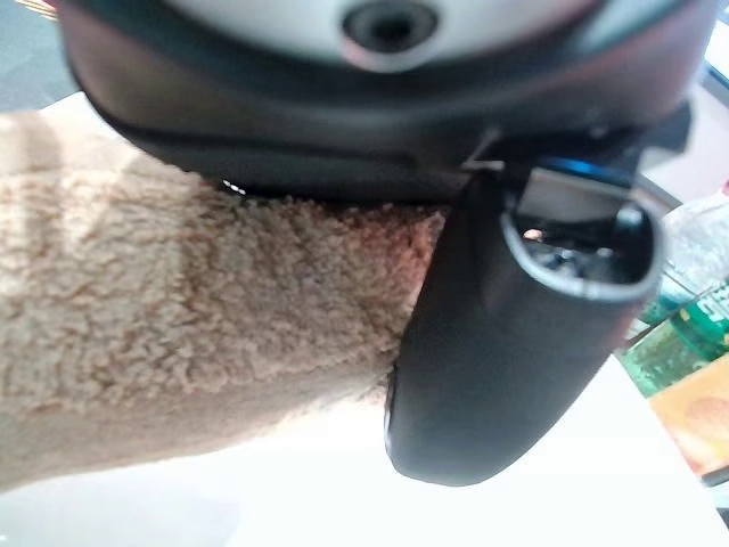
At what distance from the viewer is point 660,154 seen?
0.199 ft

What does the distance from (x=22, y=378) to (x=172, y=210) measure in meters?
0.041

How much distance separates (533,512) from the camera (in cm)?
17.3

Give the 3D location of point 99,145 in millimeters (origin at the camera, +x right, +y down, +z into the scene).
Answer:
(-60, -31, 73)

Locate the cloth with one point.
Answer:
(172, 308)

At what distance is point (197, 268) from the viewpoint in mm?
72

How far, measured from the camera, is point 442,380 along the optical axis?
0.060m

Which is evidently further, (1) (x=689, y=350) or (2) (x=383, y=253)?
(1) (x=689, y=350)

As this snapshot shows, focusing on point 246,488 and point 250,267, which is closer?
point 250,267

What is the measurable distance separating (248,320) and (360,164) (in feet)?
0.130

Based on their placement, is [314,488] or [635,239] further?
[314,488]

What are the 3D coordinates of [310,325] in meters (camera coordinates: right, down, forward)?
(-0.015, 0.008, 0.074)

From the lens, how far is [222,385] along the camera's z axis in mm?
71

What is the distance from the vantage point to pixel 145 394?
2.70 inches

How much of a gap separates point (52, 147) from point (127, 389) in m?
0.052

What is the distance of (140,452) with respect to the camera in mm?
78

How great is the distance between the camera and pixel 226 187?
7.7 centimetres

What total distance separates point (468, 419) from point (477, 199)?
38mm
